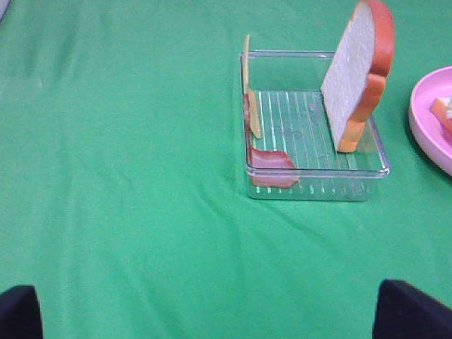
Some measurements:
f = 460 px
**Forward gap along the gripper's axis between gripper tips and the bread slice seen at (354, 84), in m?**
Approximately 0.368 meters.

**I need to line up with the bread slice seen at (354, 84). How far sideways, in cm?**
Right by 15.3 centimeters.

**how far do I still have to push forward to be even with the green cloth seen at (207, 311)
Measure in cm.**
Approximately 22.2 centimeters.

